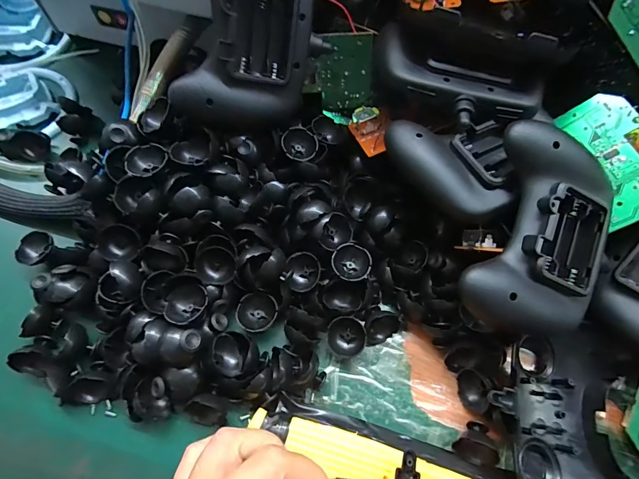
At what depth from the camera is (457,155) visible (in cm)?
23.0

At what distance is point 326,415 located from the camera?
24.0 cm

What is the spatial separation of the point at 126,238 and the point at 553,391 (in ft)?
1.02

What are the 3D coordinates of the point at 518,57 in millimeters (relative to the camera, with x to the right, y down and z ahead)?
(127, -116, 231)

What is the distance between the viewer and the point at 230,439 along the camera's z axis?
0.17 meters

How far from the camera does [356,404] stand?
0.803ft

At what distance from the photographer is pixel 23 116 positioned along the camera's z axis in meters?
0.34

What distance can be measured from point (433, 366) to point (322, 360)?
78 millimetres

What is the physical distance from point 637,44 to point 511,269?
178 millimetres

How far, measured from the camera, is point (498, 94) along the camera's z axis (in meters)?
0.24

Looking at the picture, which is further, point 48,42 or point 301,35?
point 48,42

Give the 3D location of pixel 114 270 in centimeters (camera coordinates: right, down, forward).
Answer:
(-12.8, 2.0, 23.2)

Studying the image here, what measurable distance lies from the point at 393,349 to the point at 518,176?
0.14 m

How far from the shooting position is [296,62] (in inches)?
10.04

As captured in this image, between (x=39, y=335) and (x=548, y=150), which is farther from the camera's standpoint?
(x=39, y=335)

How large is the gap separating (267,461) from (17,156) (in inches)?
13.32

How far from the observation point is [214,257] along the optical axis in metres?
0.25

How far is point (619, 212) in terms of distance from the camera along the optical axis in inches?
9.23

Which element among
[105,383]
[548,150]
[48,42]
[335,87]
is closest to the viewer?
[548,150]

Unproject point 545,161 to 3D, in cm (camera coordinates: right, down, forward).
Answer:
(13.1, -4.5, 20.9)

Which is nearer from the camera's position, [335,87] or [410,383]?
[410,383]

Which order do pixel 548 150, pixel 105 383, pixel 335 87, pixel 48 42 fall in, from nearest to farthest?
pixel 548 150, pixel 105 383, pixel 335 87, pixel 48 42

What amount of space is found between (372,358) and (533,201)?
0.476ft
